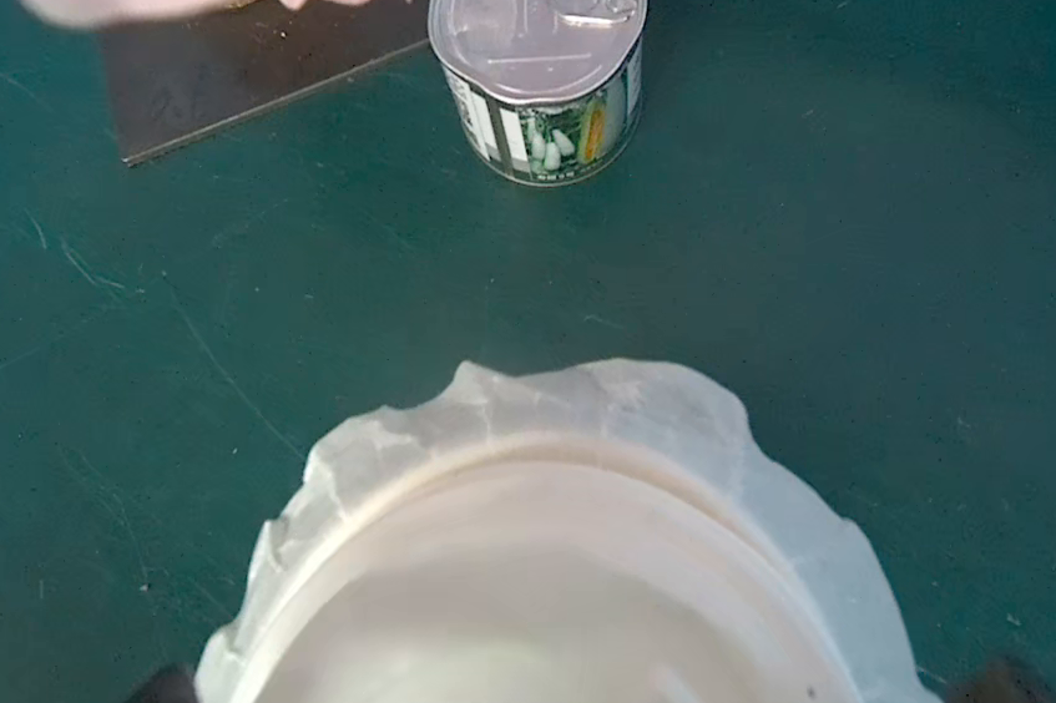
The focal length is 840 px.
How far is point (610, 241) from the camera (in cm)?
33.2
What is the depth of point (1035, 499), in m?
0.292
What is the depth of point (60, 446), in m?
0.312
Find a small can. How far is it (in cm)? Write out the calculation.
Position in the image: (537, 9)
Edges: (430, 40), (640, 55)
Size in the image = sqrt((640 - 430)^2 + (55 - 40)^2) = 211 px
Physical size: about 7.3 cm
Distance = focal length * physical size / size in the image = 840 * 7.3 / 211 = 29.1 cm
